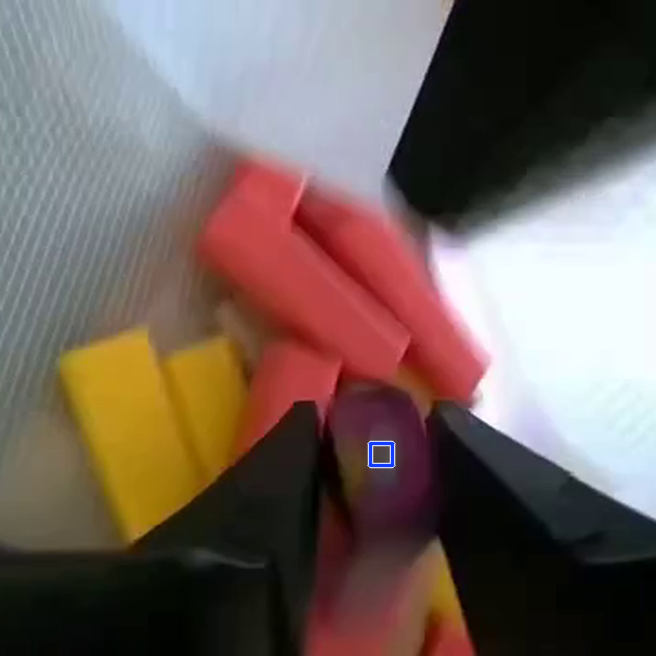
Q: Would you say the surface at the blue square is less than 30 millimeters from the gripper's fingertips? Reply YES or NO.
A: YES
